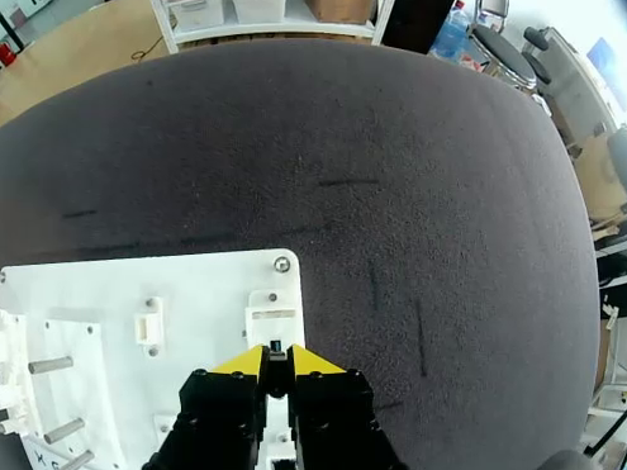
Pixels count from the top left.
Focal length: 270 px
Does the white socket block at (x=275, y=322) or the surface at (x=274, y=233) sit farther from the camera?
the surface at (x=274, y=233)
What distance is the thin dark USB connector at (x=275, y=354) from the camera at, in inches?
about 4.0 inches
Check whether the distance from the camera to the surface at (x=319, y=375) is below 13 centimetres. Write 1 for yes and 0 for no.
1
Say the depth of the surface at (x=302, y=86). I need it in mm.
about 209 millimetres
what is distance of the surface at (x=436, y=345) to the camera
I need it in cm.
about 16.5 centimetres
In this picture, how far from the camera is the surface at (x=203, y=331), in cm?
about 14.2 centimetres
